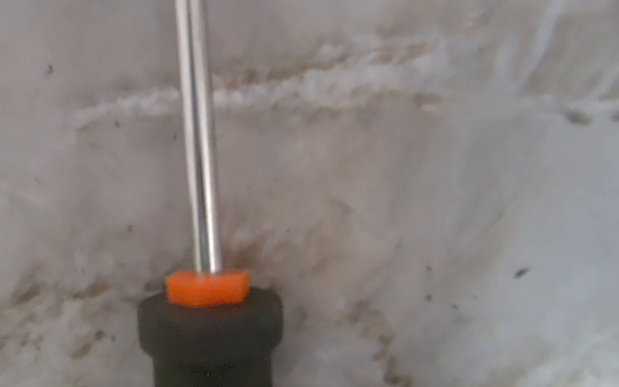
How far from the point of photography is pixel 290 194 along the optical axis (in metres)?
0.091

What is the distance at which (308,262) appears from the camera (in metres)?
0.092

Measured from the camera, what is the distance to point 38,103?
0.091 m

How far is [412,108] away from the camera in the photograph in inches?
3.53

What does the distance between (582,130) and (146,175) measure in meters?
0.075

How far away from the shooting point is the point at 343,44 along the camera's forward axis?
89 mm

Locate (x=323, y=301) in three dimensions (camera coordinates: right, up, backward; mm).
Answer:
(2, -19, -92)

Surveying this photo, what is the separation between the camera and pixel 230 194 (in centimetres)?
9.2

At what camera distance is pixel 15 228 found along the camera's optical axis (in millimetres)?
93

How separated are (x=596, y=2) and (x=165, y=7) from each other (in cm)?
7.1

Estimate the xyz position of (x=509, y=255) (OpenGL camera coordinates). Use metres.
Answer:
(0.034, -0.011, -0.091)

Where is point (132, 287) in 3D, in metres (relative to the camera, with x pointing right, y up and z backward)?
(-0.036, -0.018, -0.093)

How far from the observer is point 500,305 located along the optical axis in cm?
9.2

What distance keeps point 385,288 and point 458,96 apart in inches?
1.31

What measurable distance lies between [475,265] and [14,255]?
0.298ft

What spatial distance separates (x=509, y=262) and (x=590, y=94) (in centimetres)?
2.8

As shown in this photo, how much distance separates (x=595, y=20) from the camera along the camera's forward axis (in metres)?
0.088
